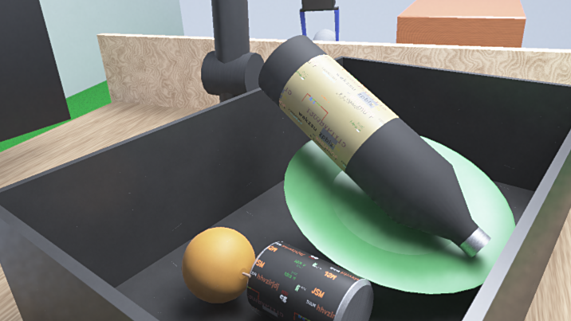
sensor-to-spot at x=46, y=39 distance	776 mm
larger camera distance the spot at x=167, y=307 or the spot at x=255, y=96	The spot at x=255, y=96
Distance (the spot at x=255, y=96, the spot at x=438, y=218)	312 mm
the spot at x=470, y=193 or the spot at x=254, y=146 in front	The spot at x=470, y=193
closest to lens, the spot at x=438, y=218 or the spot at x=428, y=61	The spot at x=438, y=218
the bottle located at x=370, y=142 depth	474 mm
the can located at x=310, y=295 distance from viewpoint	414 mm
